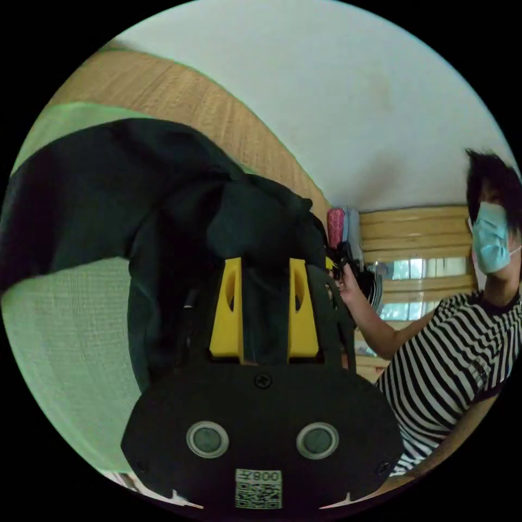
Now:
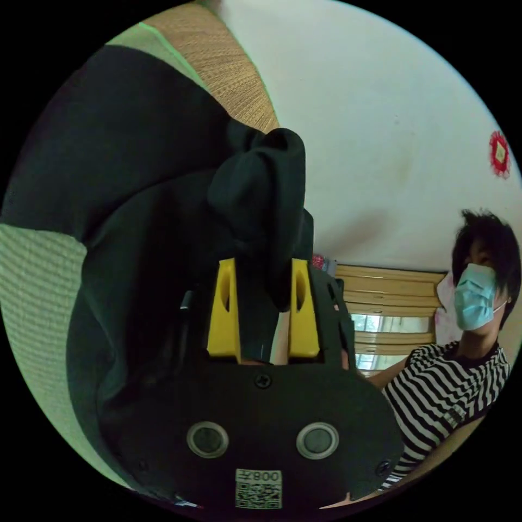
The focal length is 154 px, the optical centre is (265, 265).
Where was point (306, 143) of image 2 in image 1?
[284, 111]
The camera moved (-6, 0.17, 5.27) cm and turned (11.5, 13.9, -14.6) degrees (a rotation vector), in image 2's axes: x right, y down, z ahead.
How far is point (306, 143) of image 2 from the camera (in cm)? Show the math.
Same point in image 1: (284, 111)
Lens distortion: too large to triangulate
Depth ~ 41.9 cm
